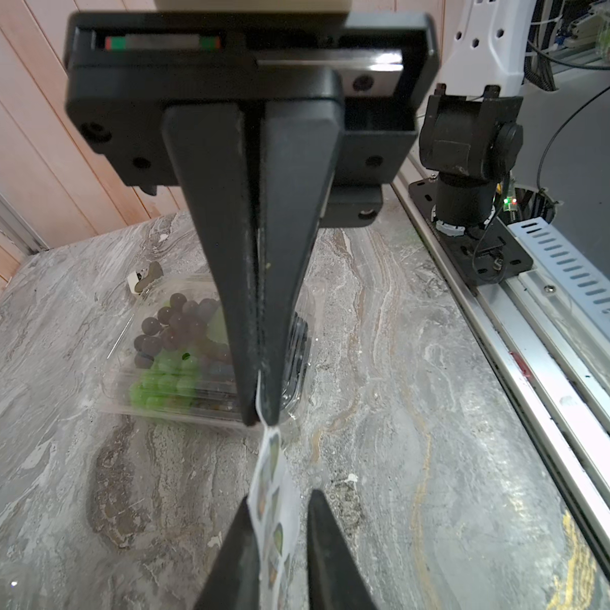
Poking the grape box located at <173, 360> so it moves away from the image's vertical centre line: left or right side?
right
Say someone nudges the arm rail located at <542, 327> straight toward the middle of the picture. Would it slide left or right?
left
